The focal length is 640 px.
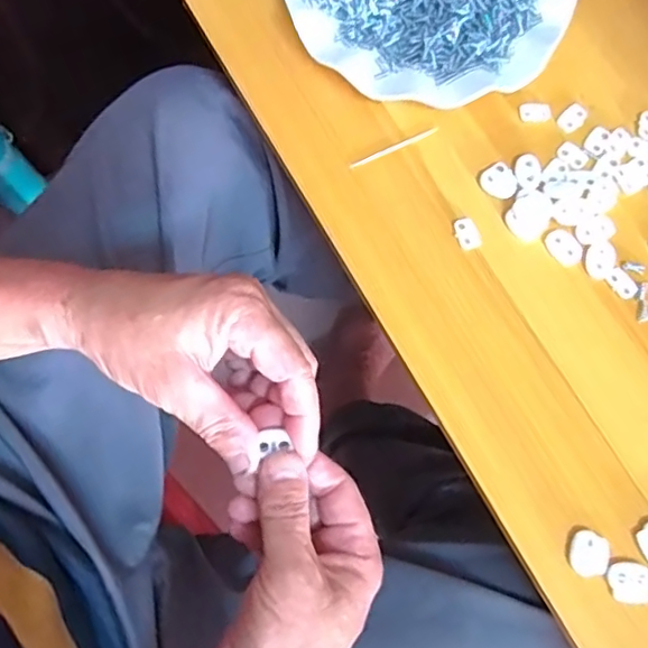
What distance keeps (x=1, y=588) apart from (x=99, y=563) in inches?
2.94

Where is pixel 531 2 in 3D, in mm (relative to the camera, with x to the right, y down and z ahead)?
(133, -206, 409)

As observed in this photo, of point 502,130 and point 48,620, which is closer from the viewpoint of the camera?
point 48,620

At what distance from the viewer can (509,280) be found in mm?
389

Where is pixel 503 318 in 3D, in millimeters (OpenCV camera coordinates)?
(110, -3, 388)

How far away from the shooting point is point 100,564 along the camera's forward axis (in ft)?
1.30

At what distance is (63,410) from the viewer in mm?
436

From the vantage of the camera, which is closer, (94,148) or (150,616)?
(150,616)

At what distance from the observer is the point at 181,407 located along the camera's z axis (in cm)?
30.1

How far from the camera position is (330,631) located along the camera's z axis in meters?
0.29

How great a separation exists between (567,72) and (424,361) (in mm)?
215

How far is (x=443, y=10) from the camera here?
1.348ft

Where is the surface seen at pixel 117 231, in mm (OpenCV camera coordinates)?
(-143, -64, 441)

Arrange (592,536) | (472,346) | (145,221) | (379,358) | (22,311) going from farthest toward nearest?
(379,358)
(145,221)
(472,346)
(592,536)
(22,311)

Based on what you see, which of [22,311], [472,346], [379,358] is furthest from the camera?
[379,358]

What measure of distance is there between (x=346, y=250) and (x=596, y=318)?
0.15m

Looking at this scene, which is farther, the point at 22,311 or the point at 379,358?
the point at 379,358

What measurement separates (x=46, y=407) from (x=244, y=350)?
0.667 ft

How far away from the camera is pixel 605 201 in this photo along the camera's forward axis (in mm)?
394

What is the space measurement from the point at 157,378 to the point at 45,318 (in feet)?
0.21

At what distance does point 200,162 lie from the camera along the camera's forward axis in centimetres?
44.8

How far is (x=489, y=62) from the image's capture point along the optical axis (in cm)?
40.0

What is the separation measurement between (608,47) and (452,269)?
197mm
